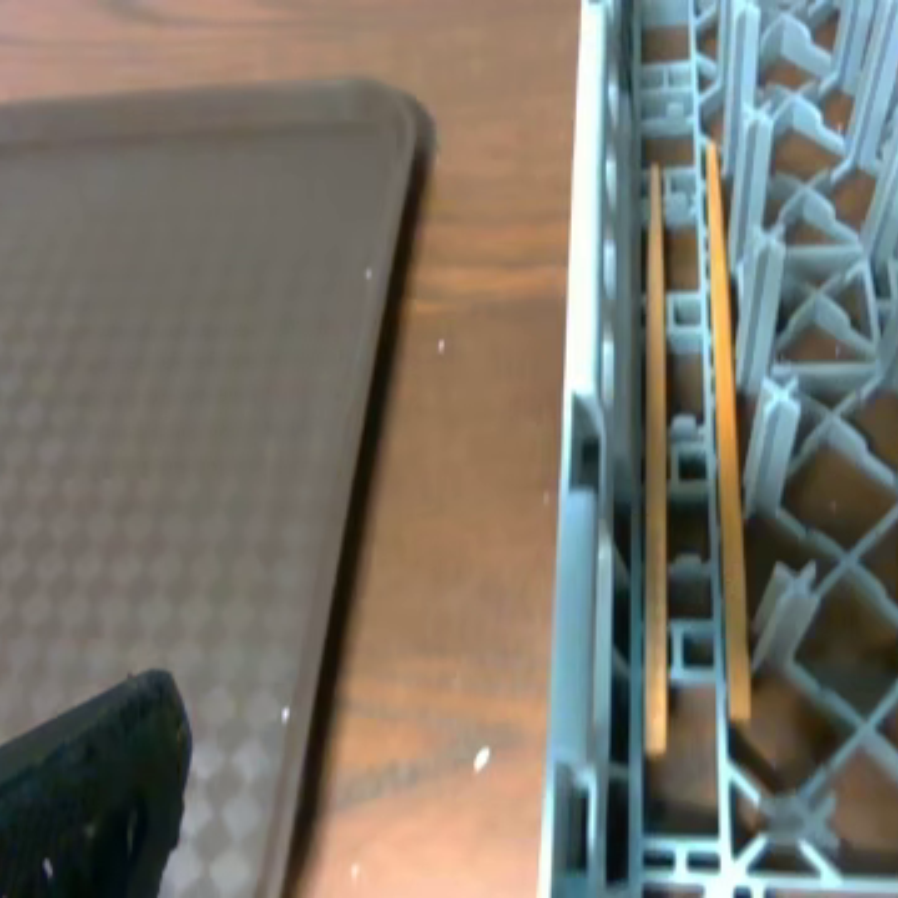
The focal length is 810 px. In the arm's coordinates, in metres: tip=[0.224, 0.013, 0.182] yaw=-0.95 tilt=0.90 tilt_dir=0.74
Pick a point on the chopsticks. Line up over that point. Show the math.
Chopsticks: at (722, 427)
Where the gripper would land: (654, 812)
Offset right in the picture: about 0.030 m
Offset up in the picture: about 0.128 m
Picture right, in the arm's axes = (cos(yaw), sin(yaw)) = (cos(-0.95), sin(-0.95)) = (0.582, -0.813)
Picture up, in the arm's axes = (-sin(yaw), cos(yaw)) = (0.813, 0.582)
Move = offset right * picture right + offset up * picture up = 0.030 * (0.582, -0.813) + 0.128 * (0.813, 0.582) = (0.122, 0.050) m
New position = tip + move = (0.224, 0.013) + (0.122, 0.050) = (0.346, 0.063) m
Distance to move = sqrt(0.122^2 + 0.050^2) = 0.132 m
Already lined up (within 0.02 m)? 0.132 >= 0.02, so no
